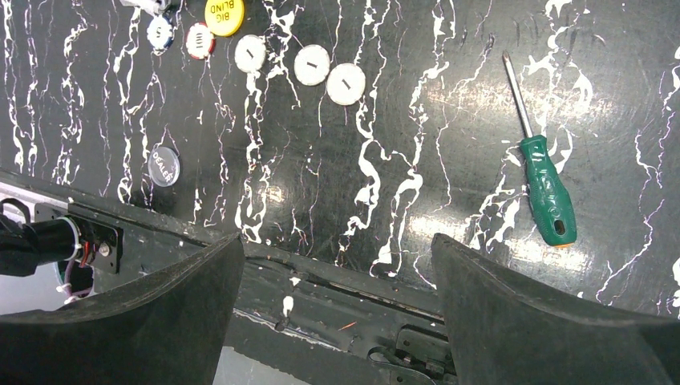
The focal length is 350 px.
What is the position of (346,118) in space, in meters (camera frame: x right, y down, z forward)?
(0.006, -0.076, 0.341)

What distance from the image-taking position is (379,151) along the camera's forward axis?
0.333 meters

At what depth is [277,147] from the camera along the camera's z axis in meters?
0.376

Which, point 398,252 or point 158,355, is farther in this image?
point 398,252

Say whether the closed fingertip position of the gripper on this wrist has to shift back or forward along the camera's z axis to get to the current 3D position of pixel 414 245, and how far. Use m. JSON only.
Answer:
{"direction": "forward", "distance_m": 0.180}

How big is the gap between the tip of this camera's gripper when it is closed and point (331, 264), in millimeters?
225

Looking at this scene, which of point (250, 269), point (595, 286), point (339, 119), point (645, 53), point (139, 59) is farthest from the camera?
point (139, 59)

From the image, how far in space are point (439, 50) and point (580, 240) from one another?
196 millimetres

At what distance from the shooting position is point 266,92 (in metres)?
0.374

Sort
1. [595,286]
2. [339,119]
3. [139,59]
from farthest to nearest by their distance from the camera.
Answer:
[139,59], [339,119], [595,286]

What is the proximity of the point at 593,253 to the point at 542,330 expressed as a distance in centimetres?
26.3

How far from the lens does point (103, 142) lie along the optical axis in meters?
0.485

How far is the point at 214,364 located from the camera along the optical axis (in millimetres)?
115

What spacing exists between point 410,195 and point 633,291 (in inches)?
7.38

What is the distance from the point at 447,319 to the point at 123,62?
510 mm

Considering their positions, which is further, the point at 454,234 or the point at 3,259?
the point at 3,259

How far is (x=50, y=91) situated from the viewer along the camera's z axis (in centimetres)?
51.9

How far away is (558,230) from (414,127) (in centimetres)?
14.3

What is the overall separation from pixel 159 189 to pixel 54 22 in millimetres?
304

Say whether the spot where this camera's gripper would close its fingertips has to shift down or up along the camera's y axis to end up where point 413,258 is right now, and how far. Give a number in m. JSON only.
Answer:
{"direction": "down", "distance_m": 0.040}

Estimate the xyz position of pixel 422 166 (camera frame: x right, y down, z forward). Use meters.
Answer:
(0.075, -0.027, 0.318)

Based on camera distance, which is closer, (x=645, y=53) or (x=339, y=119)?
(x=645, y=53)

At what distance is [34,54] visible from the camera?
524 millimetres

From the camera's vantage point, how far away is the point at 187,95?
1.366ft

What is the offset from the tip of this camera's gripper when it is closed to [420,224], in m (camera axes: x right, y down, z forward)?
(0.076, 0.008, 0.175)

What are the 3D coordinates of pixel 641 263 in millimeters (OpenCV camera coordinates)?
(230, 51, 262)

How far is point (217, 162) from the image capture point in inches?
16.13
